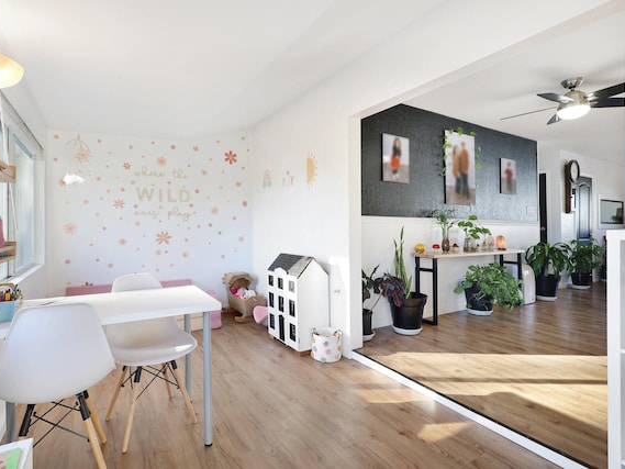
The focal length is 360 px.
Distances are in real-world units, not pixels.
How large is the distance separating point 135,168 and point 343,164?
2492 millimetres

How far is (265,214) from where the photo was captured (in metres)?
4.38

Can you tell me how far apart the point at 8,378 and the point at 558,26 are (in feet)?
8.91

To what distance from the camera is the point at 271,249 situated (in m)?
4.24

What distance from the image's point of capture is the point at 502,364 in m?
2.78

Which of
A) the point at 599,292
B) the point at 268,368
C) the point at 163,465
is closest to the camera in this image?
the point at 163,465

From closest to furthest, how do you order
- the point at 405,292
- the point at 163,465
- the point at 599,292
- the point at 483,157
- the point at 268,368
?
the point at 163,465, the point at 268,368, the point at 405,292, the point at 483,157, the point at 599,292

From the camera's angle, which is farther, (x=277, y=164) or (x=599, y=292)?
(x=599, y=292)

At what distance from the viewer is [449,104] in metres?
3.90

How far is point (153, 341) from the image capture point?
2.00 metres

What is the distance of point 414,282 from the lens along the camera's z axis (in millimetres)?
3973

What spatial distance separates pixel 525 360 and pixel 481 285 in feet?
4.49

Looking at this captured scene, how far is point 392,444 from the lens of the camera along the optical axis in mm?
1818

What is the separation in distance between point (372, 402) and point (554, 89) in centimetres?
334

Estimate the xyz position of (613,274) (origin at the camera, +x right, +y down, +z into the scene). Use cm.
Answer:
(107, 14, 131)

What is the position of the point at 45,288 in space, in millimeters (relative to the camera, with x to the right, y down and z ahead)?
(-2639, 531, 3444)

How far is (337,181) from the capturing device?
3.08 m

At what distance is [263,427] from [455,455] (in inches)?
38.6

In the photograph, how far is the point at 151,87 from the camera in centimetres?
270

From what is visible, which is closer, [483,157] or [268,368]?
[268,368]

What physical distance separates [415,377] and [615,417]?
1.32 meters

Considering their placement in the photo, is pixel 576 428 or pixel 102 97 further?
pixel 102 97

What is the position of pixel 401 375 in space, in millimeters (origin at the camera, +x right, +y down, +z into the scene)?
(623, 989, 2544)
